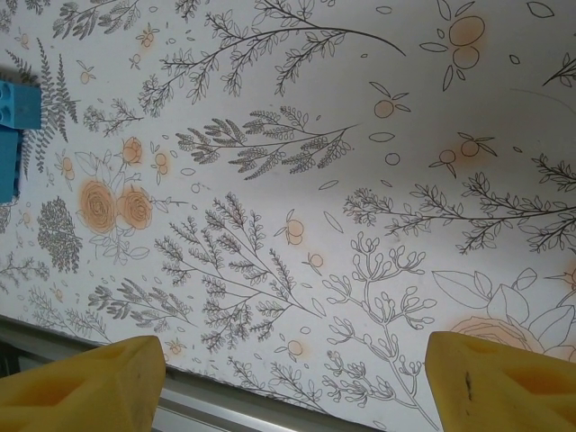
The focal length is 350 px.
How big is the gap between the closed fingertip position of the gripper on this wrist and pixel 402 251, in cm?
9.0

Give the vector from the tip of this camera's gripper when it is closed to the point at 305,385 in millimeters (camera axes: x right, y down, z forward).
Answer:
(7, 62, 107)

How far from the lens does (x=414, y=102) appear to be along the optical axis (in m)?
0.152

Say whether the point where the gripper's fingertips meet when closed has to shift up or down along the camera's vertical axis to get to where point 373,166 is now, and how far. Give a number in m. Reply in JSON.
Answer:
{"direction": "up", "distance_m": 0.059}

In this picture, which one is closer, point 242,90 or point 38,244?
point 242,90

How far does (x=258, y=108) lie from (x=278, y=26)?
4.1 centimetres

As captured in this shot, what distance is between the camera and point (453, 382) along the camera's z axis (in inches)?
3.14

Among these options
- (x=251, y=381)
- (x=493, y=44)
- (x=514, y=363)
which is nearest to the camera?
(x=514, y=363)

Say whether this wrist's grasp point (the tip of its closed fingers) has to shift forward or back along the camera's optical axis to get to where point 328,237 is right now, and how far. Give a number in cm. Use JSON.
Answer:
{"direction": "forward", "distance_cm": 8.7}

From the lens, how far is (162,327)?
0.810 ft

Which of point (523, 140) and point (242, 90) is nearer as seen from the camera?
point (523, 140)

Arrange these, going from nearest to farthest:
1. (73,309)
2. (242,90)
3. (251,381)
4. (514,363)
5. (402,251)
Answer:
(514,363)
(402,251)
(242,90)
(251,381)
(73,309)

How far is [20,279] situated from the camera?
0.324 metres

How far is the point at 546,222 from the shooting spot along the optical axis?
13.7 centimetres

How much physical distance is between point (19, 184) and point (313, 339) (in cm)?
28.4

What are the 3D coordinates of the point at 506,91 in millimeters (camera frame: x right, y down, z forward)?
(85, -49, 136)

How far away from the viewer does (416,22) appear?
147 millimetres

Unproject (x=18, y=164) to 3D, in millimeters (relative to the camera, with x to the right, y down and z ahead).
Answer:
(-231, -44, 295)

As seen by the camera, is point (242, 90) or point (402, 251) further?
point (242, 90)

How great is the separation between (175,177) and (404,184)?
0.137 metres

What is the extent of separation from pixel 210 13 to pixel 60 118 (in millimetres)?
151

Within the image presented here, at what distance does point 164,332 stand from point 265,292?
0.095 metres

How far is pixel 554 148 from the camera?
132 mm

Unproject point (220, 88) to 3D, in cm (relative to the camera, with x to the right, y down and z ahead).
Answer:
(-3.9, -7.0, 19.4)

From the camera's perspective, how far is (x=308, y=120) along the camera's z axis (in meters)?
0.175

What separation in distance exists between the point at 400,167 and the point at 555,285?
0.255 feet

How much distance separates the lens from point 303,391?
0.202 m
